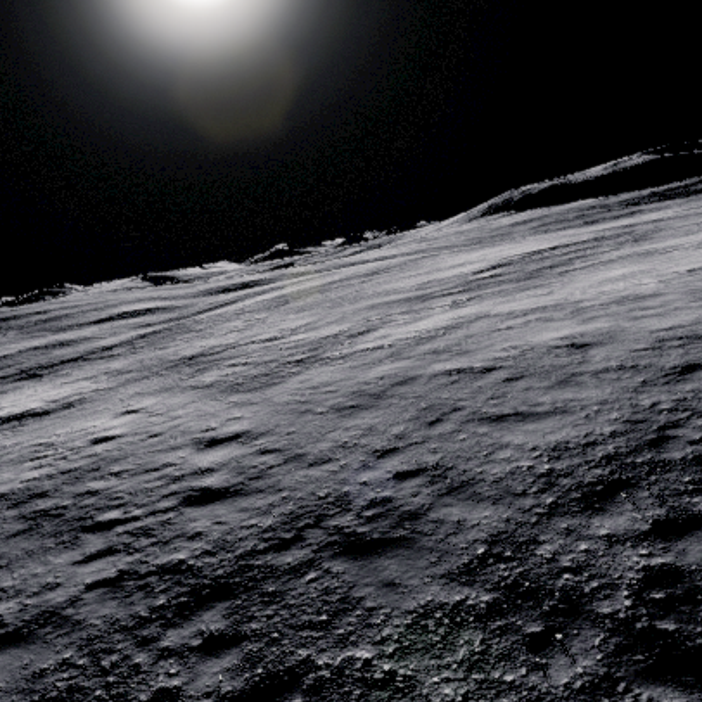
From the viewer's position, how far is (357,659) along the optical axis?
20.0 ft

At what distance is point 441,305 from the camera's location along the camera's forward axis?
2408 centimetres

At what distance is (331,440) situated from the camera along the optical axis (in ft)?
39.3

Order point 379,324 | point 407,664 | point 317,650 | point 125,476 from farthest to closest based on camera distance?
point 379,324, point 125,476, point 317,650, point 407,664

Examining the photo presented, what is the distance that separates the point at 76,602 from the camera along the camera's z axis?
8497mm

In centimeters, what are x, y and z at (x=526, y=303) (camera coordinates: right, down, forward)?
(609, -161, 1962)

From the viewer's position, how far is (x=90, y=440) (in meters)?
17.6

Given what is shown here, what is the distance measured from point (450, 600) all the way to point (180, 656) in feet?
11.4

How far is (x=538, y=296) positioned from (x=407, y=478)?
12908 mm

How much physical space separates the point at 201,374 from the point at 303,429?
1174 centimetres

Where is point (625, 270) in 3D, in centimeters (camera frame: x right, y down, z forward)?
(1027, -297, 2132)

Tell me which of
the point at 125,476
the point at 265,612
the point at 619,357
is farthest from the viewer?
the point at 125,476

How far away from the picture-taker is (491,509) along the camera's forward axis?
8046 millimetres

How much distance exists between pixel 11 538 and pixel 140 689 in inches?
270

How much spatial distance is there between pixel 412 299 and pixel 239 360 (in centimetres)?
941

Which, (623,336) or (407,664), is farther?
(623,336)

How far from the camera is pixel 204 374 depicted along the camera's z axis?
23284 millimetres

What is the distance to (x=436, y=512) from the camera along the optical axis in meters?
8.32

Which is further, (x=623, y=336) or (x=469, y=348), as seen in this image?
(x=469, y=348)

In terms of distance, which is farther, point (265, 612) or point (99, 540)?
point (99, 540)

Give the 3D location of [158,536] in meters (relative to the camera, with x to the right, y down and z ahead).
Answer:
(-3.53, 3.41, 9.86)

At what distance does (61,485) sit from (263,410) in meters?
5.53

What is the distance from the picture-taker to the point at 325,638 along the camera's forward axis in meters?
6.50
